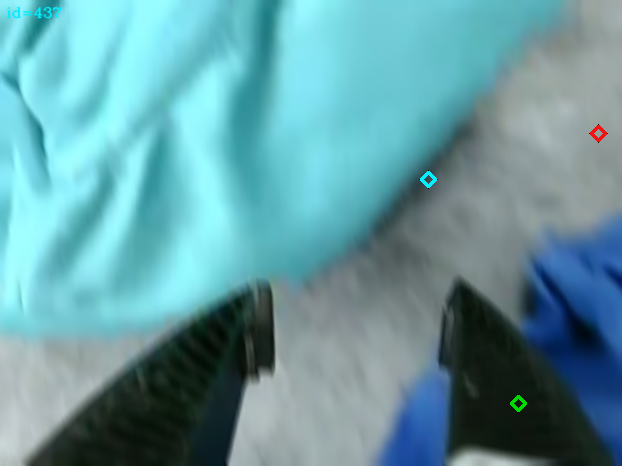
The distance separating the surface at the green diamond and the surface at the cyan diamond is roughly 0.099 meters.
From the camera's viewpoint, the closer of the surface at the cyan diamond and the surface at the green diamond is the surface at the green diamond.
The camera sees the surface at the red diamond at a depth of 0.180 meters.
